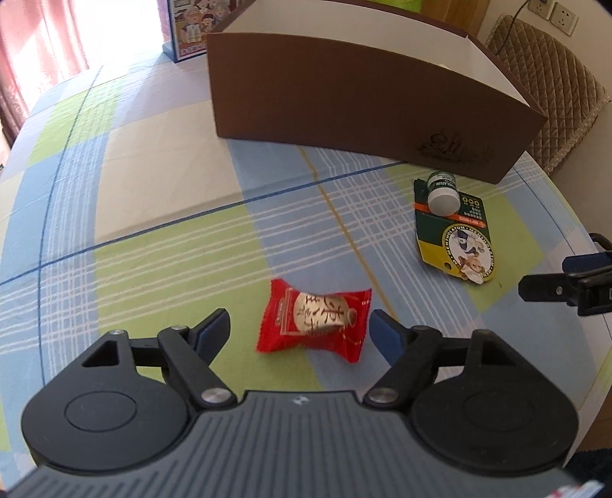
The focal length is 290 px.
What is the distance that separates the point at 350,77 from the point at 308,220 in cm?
13.0

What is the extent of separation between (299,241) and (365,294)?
0.07m

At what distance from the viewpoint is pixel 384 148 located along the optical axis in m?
0.28

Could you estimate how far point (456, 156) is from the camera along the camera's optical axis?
26.9 centimetres

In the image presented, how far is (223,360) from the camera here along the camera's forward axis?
0.18 metres

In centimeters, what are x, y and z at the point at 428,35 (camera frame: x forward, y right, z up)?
(33.2, 20.7, 33.6)

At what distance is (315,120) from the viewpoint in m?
0.26

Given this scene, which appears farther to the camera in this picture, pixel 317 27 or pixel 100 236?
pixel 317 27

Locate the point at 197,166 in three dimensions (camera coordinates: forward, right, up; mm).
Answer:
(261, -101, 76)

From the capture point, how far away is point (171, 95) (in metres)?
0.32

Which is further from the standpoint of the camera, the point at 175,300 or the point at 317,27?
the point at 317,27

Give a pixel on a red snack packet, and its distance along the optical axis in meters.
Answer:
(314, 320), 0.166 meters

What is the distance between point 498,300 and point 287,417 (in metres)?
0.25

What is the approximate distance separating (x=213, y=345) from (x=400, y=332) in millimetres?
80

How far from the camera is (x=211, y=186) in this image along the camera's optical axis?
25.1 centimetres

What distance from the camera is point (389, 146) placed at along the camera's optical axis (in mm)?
273

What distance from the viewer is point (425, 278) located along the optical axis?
0.22 m

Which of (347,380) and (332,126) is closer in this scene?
(347,380)

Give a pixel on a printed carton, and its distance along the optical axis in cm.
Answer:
(187, 30), 33.7 cm
